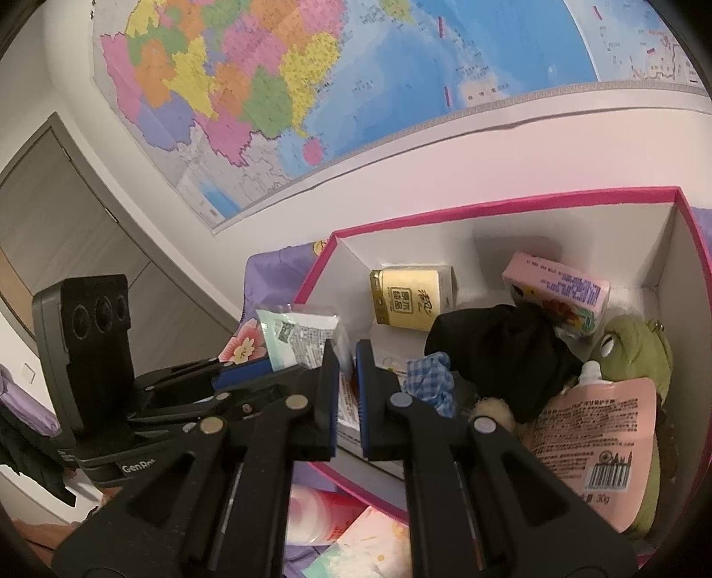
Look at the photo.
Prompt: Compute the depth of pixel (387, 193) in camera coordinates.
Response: 268 millimetres.

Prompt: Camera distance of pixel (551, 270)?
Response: 135 millimetres.

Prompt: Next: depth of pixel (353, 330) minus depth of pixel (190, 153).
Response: -132 millimetres.

